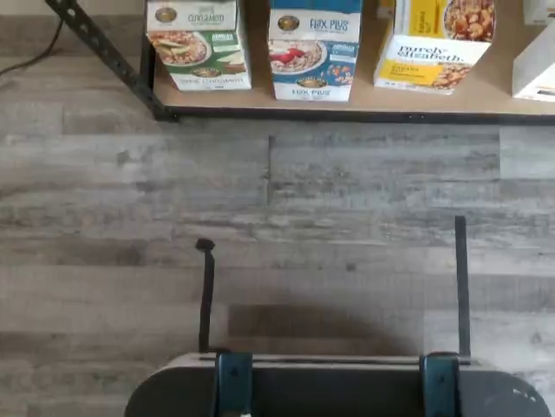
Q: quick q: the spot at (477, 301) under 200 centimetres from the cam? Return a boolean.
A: true
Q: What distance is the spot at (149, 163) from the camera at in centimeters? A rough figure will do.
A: 99 centimetres
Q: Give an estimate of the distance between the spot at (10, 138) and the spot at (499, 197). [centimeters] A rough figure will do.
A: 92 centimetres
